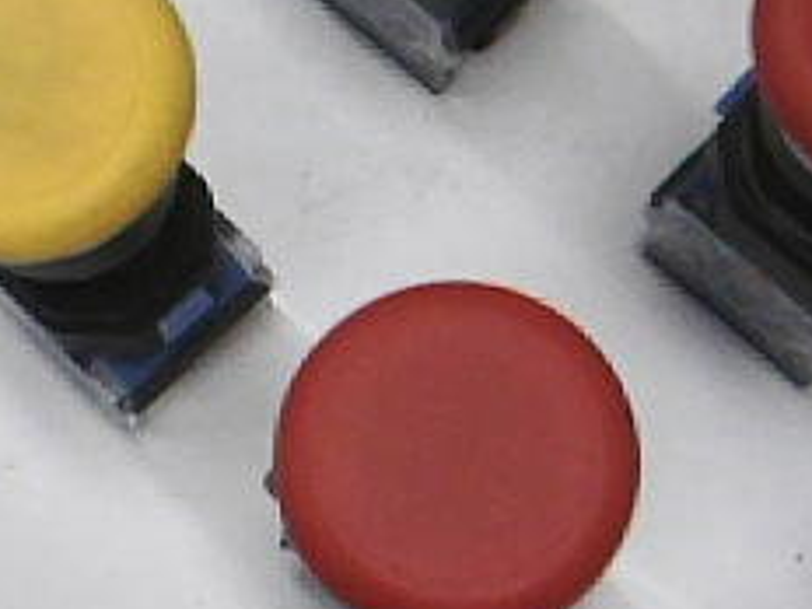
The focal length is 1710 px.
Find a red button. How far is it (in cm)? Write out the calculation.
Pixel: (453, 481)
Edges: (329, 335), (584, 590)
Size in pixels = √((584 - 329)² + (590 - 335)²) = 361 px
Actual size ≈ 3.8 cm
Distance = focal length × actual size / size in pixels = 1710 × 3.8 / 361 = 18.0 cm
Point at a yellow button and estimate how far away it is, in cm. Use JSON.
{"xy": [19, 64], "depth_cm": 18.2}
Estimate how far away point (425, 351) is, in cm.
17.9
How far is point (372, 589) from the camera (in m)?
0.174
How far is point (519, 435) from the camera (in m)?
0.177
